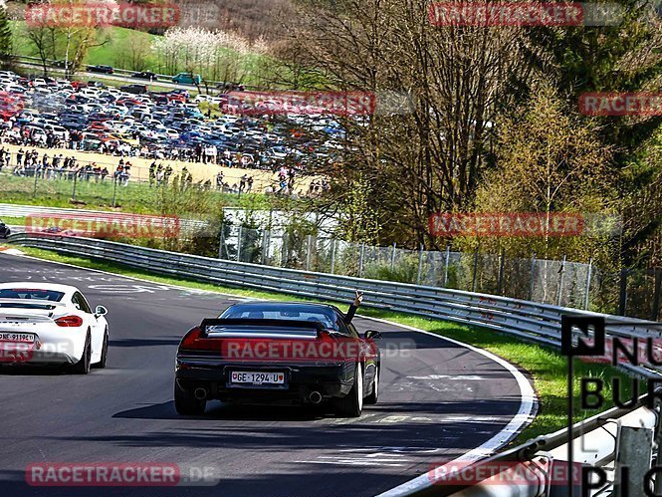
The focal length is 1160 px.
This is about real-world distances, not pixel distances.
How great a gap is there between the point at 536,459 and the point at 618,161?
4116cm

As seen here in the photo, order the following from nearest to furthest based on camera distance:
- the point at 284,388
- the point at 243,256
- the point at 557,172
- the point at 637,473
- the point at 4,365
the point at 637,473, the point at 284,388, the point at 4,365, the point at 557,172, the point at 243,256

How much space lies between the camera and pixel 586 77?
45.5 metres

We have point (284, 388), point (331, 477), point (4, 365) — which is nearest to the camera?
point (331, 477)

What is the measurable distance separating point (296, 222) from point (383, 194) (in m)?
3.80

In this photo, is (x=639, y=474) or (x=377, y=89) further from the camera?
(x=377, y=89)

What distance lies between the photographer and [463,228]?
39730 mm

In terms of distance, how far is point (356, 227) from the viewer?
146 feet

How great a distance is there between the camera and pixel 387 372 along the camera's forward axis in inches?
743

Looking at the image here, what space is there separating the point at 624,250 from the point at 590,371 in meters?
20.4

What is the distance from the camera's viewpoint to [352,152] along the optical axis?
148 ft

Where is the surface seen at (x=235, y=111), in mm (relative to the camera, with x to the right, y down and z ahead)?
(-3797, -5458, 46097)

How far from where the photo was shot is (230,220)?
1929 inches

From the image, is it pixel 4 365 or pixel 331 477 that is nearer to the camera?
pixel 331 477

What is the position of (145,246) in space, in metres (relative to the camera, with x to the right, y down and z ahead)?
(-8.60, -0.09, 53.86)

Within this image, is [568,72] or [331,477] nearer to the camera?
[331,477]

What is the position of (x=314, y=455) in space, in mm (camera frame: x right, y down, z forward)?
(-146, 1786, 10013)

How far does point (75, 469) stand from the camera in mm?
8732

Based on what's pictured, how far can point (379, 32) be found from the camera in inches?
1760

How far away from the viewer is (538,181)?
39567 mm

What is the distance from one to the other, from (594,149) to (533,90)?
3.78 m

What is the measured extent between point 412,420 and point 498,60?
34.1 meters

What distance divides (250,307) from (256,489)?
5.37m
